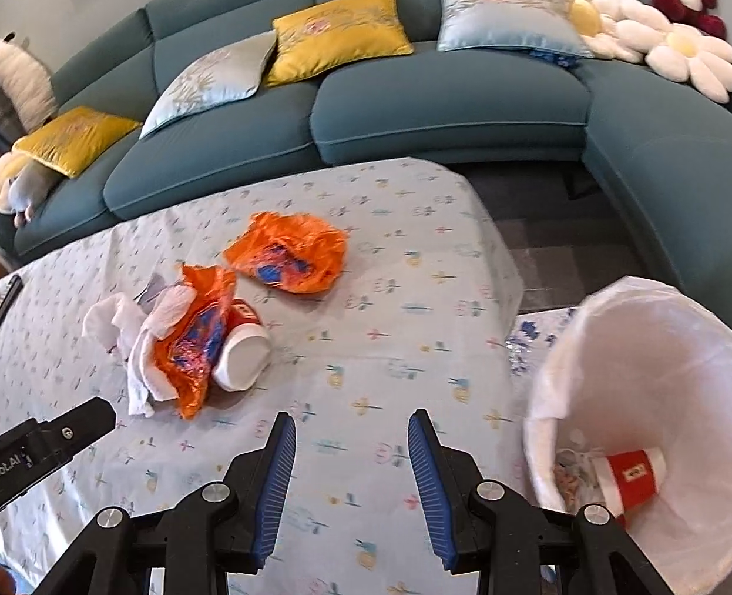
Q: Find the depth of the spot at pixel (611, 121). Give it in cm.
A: 61.2 centimeters.
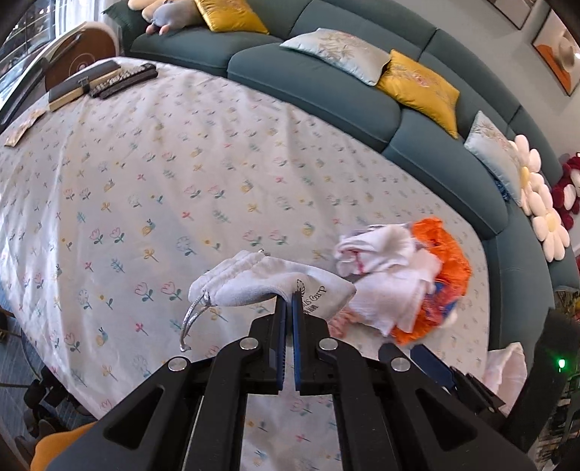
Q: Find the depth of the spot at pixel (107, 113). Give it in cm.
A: 29.6 centimeters.
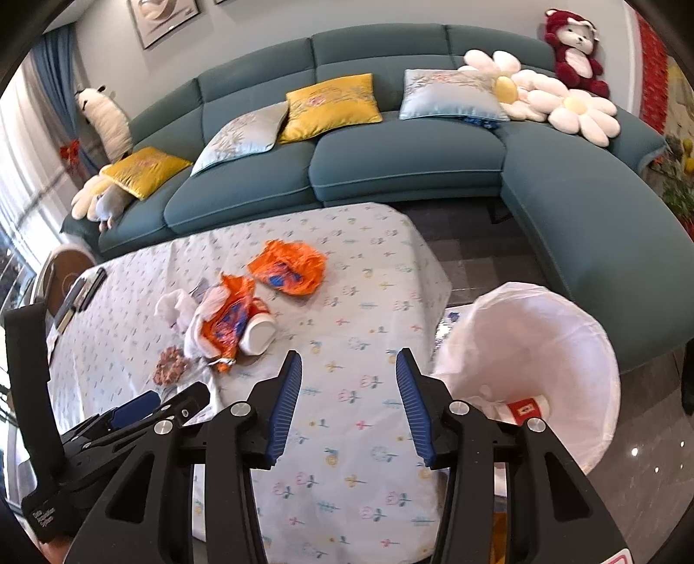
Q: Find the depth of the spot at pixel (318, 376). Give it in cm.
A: 30.9 centimeters.
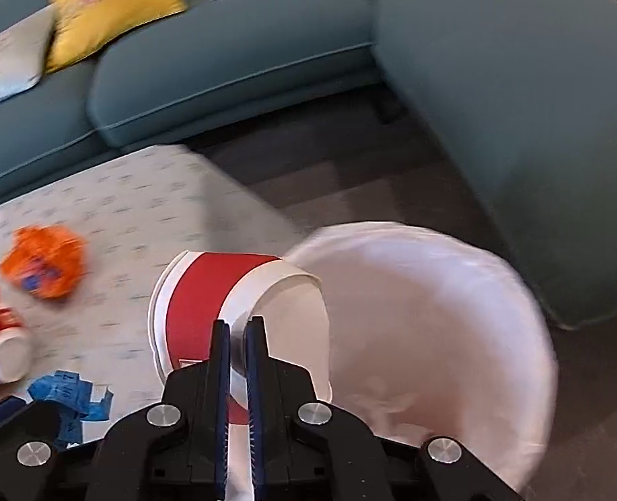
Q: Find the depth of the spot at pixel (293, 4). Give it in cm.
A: 85.6 centimeters.
